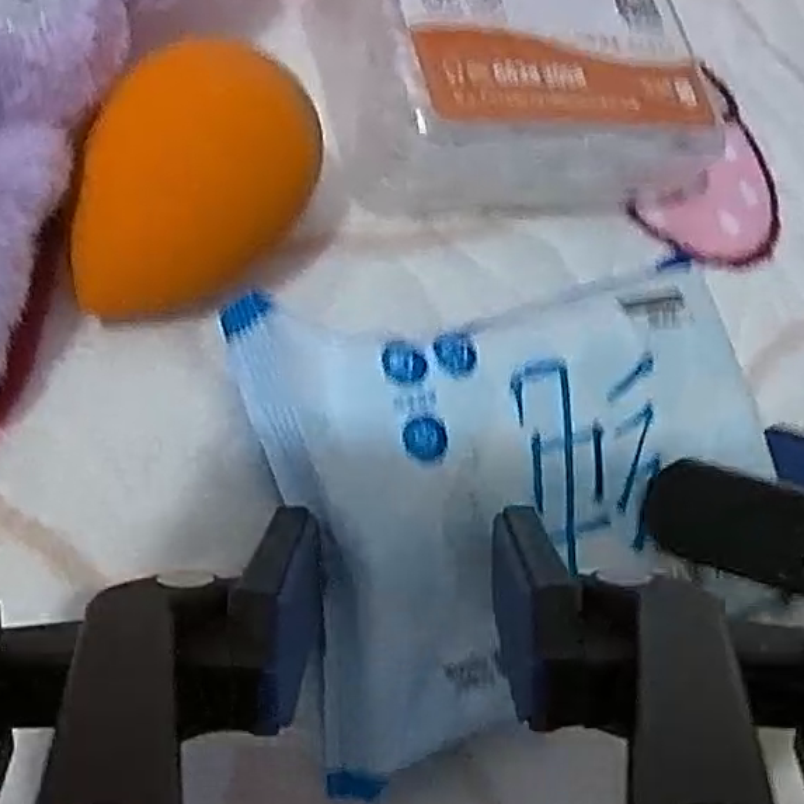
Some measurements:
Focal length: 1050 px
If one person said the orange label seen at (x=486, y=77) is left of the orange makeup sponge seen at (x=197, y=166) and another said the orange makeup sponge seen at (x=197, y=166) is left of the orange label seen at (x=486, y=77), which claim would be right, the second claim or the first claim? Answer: the second claim
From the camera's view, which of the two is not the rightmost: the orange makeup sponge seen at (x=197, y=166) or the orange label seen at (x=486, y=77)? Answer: the orange makeup sponge
